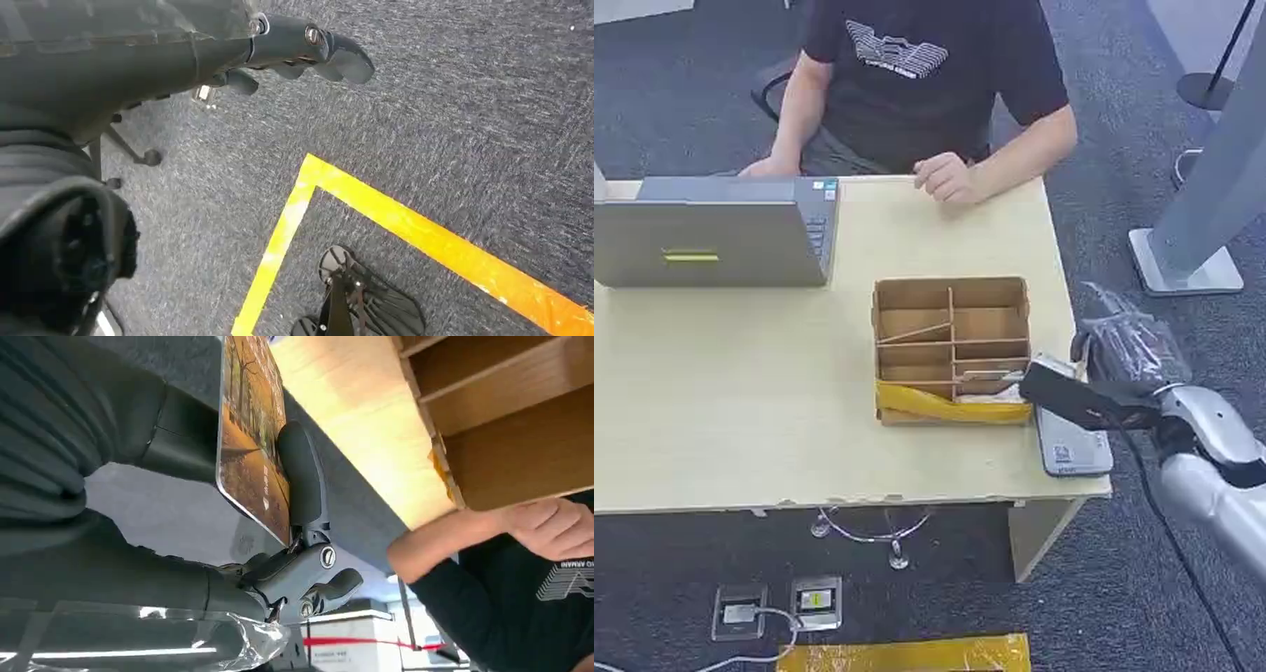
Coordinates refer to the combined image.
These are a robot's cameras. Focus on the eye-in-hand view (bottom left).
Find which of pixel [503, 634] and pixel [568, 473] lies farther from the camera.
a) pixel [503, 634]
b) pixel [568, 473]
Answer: a
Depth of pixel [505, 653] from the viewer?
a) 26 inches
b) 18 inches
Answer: a
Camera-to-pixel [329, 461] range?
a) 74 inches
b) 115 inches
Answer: a
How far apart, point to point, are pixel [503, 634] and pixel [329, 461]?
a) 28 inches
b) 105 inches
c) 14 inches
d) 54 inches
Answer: d
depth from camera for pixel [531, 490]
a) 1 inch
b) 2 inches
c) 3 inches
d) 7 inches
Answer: d
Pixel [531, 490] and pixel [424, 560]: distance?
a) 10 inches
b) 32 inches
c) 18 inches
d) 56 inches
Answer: c
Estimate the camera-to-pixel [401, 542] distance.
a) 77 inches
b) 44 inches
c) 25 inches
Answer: c
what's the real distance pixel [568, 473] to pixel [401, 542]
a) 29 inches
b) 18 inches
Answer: b
